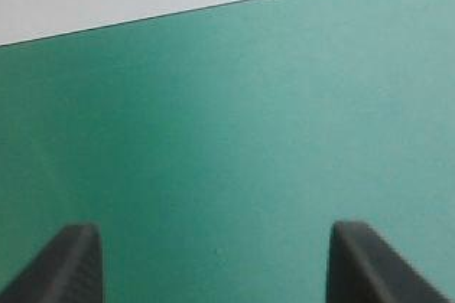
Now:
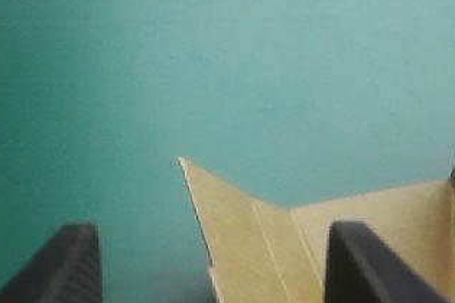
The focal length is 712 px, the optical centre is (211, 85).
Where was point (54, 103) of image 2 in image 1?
[164, 139]
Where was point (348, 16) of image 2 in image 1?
[431, 6]
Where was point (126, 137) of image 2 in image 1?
[235, 164]
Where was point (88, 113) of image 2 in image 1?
[197, 145]
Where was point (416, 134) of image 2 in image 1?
out of view
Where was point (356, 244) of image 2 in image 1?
on the gripper
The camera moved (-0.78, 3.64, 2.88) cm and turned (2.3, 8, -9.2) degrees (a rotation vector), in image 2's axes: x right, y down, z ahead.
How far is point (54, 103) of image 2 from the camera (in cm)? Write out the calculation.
In image 1: (164, 139)
Lens distortion: small
With the camera's turn undone = (164, 139) rotated by (-2.3, -8, 9.2) degrees = (52, 153)
Disparity in y = 153 − 103 = 50 px
Pixels from centre = 153 − 85 = 68 px
Depth = (focal length × move down − pixels from centre × move ahead) / disparity = (712 × 3.64 − 68 × 2.88) / 50 = (2591.68 − 195.84) / 50 = 2395.84 / 50 = 47.9 cm
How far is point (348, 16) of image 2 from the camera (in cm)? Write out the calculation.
In image 1: (431, 6)
Lens distortion: small
With the camera's turn undone = (431, 6) rotated by (-2.3, -8, 9.2) degrees = (333, 64)
Disparity in y = 64 − 16 = 48 px
Pixels from centre = 64 − 85 = -21 px
Depth = (focal length × move down − pixels from centre × move ahead) / disparity = (712 × 3.64 − (-21) × 2.88) / 48 = (2591.68 − (-60.48)) / 48 = 2652.16 / 48 = 55.3 cm
